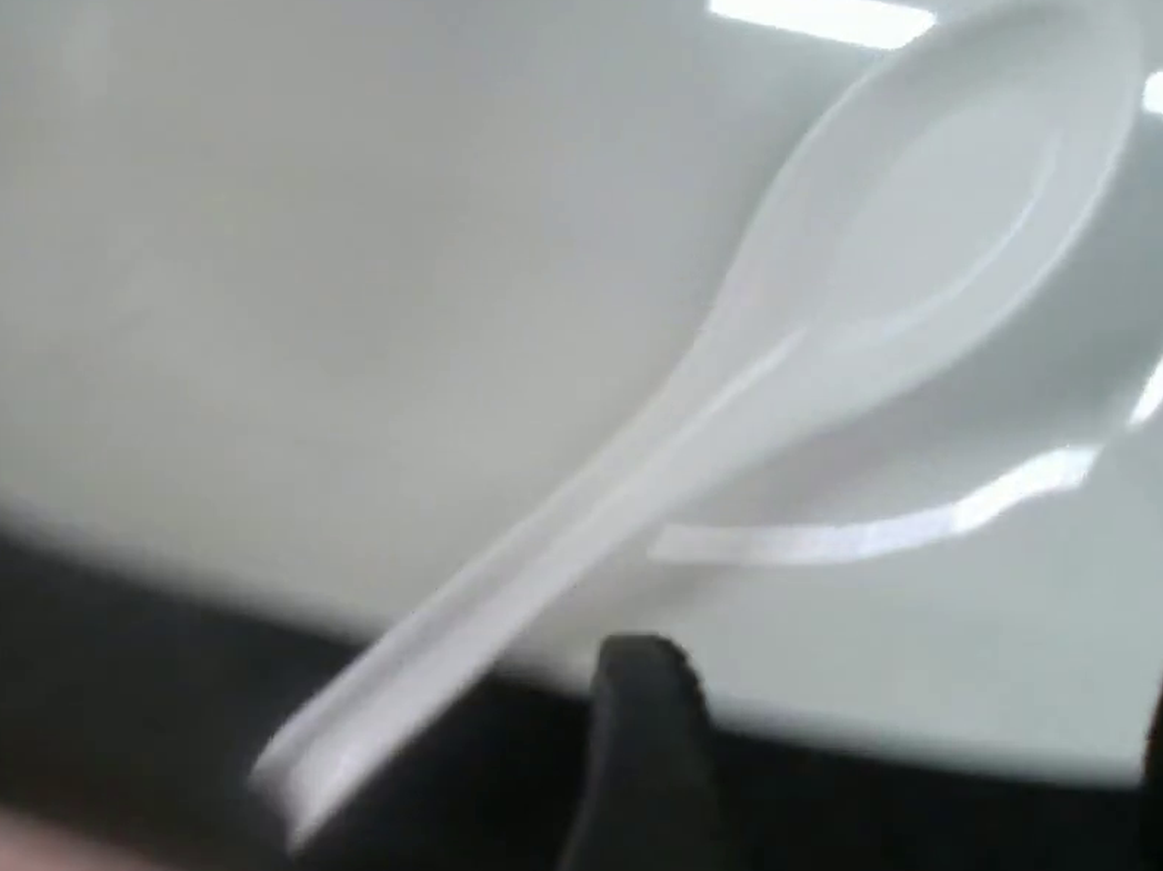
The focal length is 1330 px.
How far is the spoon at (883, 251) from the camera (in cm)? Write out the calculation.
True span ≈ 15.7 cm
Edge pixels: (454, 700), (1116, 8)
Apparent span = √((1116 - 454)² + (700 - 8)²) = 958 px
Distance from the camera = focal length · true span / apparent span = 1330 · 15.7 / 958 = 21.8 cm
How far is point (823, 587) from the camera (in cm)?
22.2
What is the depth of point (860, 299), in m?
0.220
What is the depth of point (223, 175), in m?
0.240
